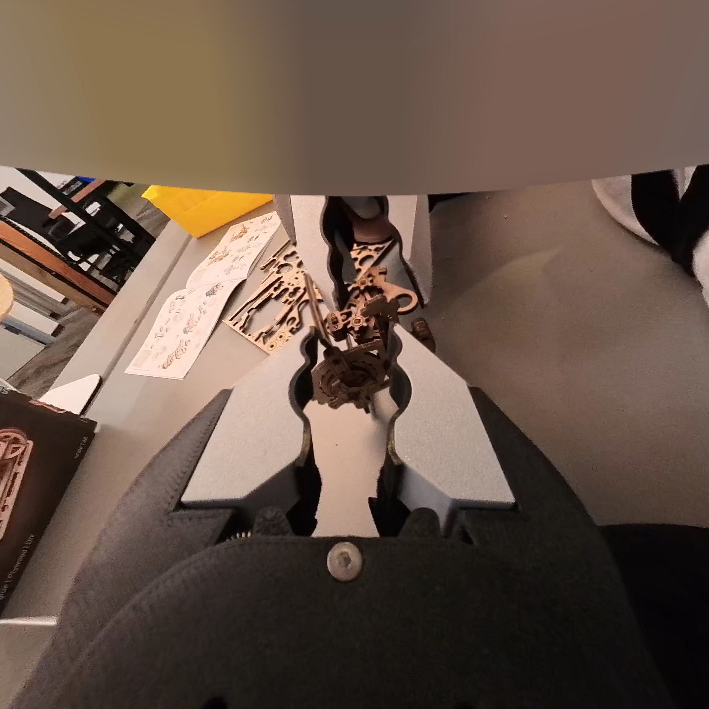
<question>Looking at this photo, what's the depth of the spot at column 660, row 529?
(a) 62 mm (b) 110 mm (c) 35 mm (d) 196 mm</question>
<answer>b</answer>
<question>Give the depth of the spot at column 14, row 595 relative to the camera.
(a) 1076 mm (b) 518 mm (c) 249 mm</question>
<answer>c</answer>
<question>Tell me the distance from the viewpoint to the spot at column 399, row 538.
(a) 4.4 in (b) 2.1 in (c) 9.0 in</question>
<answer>b</answer>
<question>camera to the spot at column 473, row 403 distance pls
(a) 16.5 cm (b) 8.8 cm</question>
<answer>b</answer>
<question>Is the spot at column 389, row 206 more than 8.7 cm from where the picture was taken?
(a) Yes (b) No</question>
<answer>a</answer>
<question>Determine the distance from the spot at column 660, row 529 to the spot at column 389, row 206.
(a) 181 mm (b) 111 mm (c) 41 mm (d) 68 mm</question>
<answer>a</answer>
